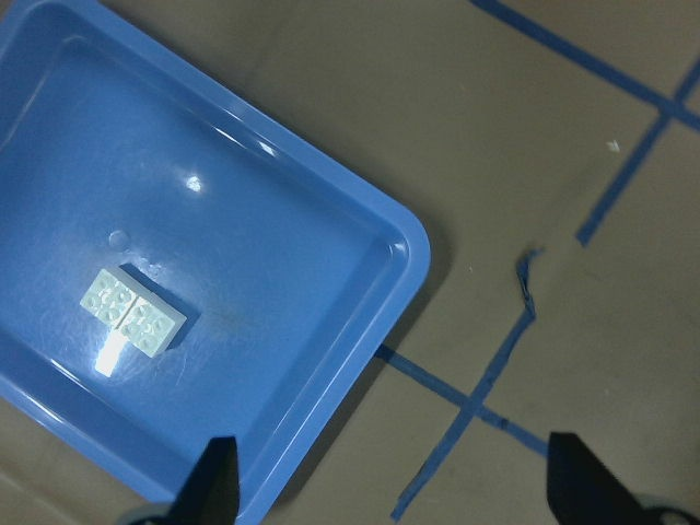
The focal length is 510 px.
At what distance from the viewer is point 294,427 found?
0.343 meters

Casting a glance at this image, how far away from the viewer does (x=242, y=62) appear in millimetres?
356

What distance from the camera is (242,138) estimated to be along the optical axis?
353 mm

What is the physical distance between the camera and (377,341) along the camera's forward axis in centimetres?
32.4

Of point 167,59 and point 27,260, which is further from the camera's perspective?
point 27,260

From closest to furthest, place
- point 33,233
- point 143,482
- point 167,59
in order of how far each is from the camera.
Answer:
point 167,59 < point 143,482 < point 33,233

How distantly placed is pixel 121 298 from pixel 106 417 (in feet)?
0.306

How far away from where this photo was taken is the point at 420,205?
34.8cm

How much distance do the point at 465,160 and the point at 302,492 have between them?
26.5 cm

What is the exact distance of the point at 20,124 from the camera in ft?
1.227

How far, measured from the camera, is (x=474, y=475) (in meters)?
0.356

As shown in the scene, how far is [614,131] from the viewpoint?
33.3 centimetres

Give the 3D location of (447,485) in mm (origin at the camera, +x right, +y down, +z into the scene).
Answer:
(65, 160, 358)

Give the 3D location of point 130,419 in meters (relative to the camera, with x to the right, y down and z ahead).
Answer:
(-0.170, 0.121, 0.379)

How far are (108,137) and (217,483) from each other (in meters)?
0.320

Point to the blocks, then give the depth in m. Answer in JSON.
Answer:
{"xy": [135, 313], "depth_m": 0.353}

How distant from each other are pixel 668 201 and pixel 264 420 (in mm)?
316

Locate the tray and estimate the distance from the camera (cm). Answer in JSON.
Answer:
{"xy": [275, 219], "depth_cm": 35.8}

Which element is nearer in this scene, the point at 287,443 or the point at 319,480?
the point at 287,443
